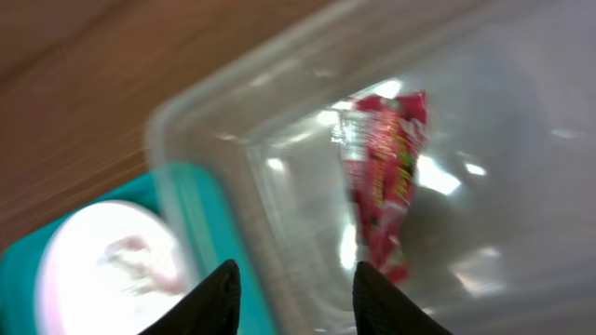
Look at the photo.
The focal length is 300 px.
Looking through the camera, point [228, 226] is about 25.6 centimeters away.
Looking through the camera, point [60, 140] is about 33.9 centimeters away.
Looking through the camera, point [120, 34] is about 31.8 centimeters away.
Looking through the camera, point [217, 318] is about 7.1 centimeters away.
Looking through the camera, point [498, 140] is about 20.2 centimeters away.
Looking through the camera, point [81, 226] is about 29.9 centimeters away.
